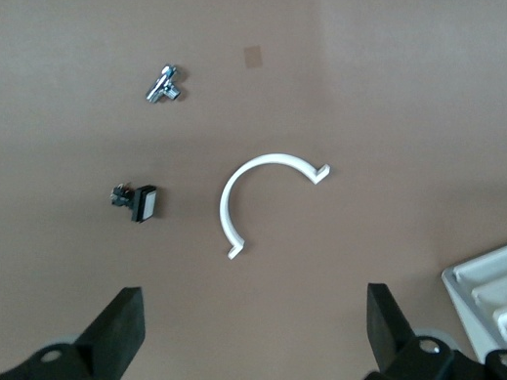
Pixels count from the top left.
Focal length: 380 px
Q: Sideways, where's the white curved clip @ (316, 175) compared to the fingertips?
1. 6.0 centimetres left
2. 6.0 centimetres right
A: 2
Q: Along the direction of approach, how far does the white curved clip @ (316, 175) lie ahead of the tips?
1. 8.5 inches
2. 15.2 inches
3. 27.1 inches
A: 2
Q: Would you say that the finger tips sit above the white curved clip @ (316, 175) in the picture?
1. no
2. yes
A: 1
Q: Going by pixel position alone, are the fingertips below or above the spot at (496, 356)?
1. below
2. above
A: 2
